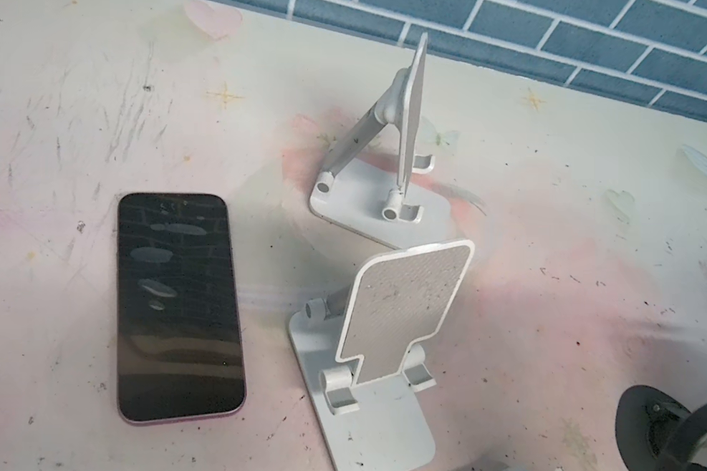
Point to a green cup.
No green cup in view
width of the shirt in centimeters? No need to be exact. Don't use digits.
Not in the image
